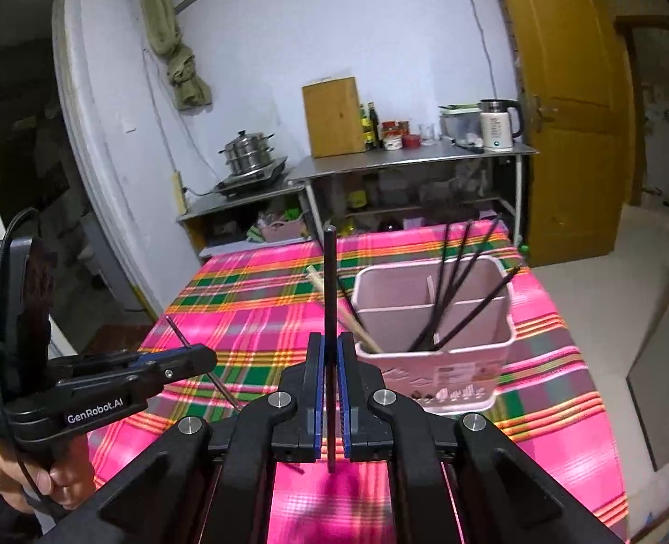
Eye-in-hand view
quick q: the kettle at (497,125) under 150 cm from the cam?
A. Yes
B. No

A

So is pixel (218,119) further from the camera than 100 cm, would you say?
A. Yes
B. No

A

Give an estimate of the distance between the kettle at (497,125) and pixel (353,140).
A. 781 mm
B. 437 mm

A

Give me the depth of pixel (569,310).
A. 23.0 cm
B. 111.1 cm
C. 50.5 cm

B

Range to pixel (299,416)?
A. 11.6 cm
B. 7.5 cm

B

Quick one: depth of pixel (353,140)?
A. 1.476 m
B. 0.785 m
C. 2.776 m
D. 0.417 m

A

